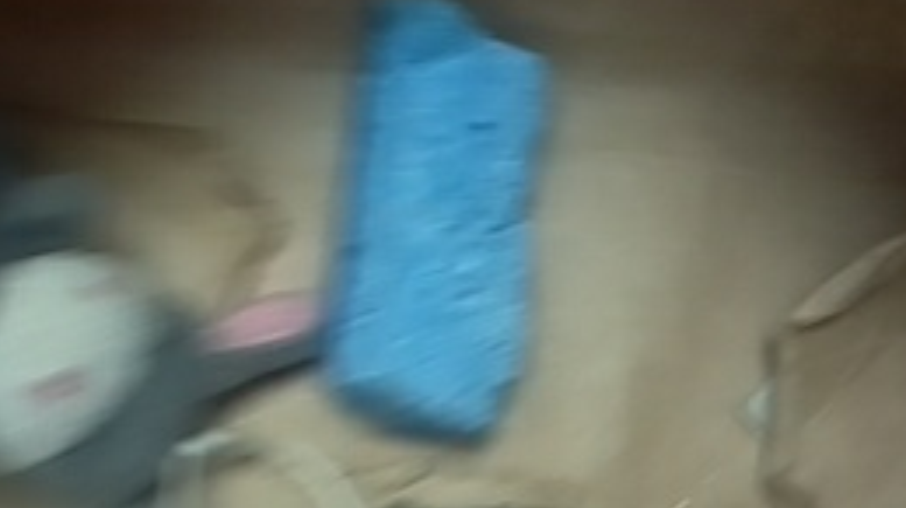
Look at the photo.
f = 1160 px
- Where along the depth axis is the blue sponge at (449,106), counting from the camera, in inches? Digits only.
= 7.5
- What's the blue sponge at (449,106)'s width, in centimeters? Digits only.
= 3.1
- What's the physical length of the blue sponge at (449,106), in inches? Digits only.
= 2.8
